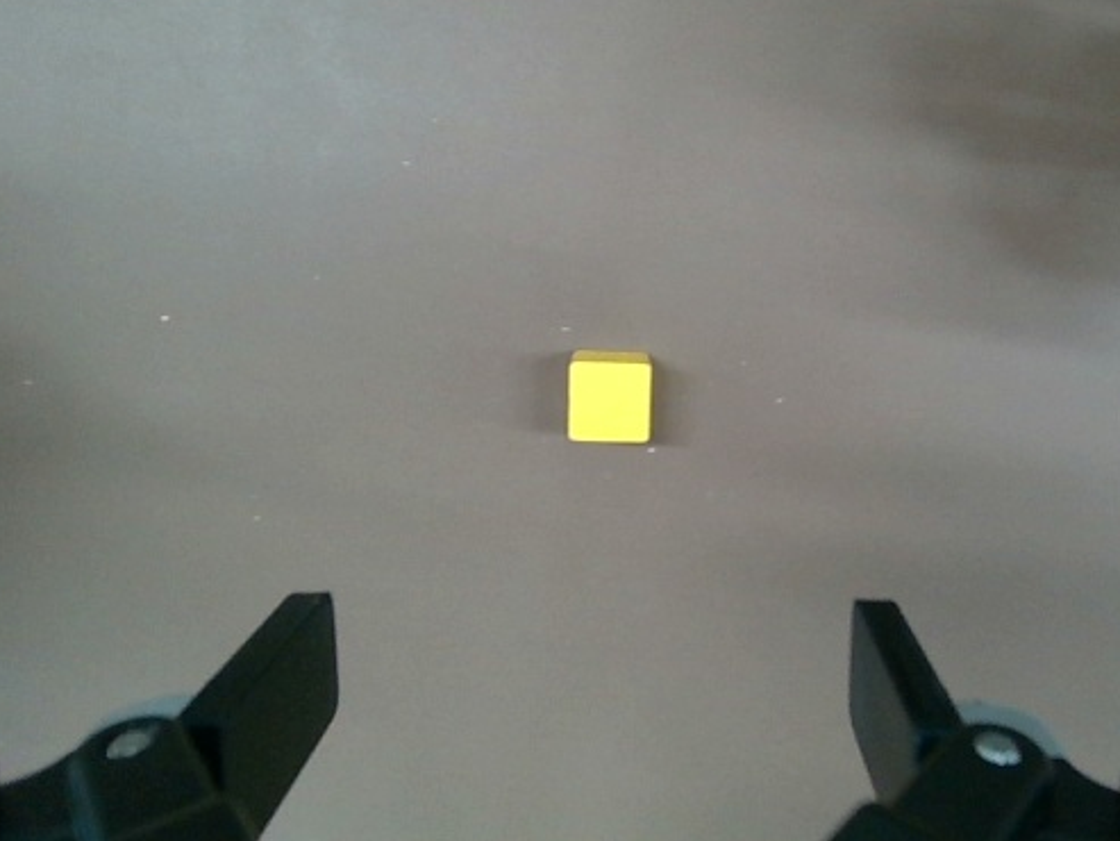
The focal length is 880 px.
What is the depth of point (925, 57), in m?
0.572
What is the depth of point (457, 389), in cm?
58.9
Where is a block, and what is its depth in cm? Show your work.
Position in the image: (607, 396)
Edge pixels: (611, 351), (611, 444)
Span in pixels = 444 - 351 = 93 px
Physical span ≈ 5.7 cm
Distance from the camera = focal length * physical span / span in pixels = 880 * 5.7 / 93 = 53.9 cm
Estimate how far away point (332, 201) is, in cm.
57.5
